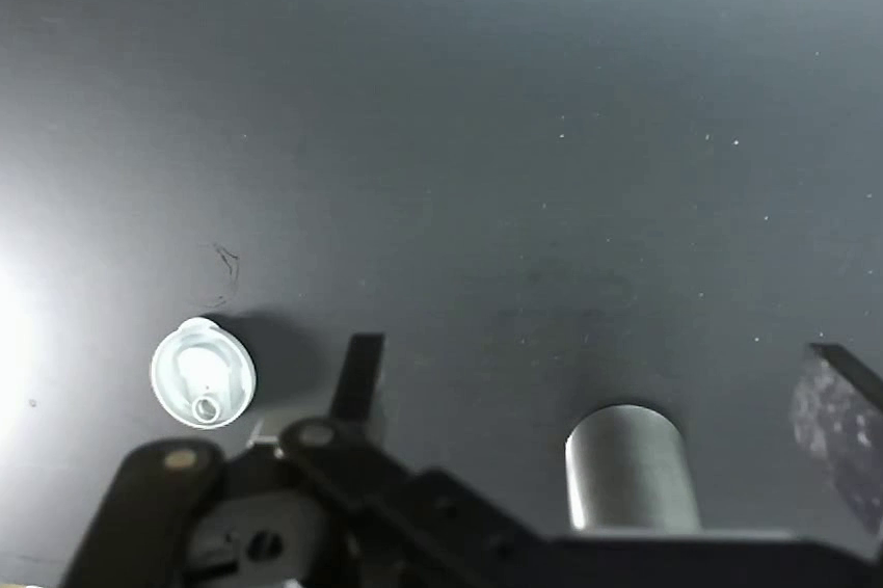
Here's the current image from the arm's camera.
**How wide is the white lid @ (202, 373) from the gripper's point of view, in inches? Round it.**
4 in

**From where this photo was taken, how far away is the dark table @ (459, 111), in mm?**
551 mm

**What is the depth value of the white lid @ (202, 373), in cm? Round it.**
63 cm

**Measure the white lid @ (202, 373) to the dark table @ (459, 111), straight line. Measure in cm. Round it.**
30 cm

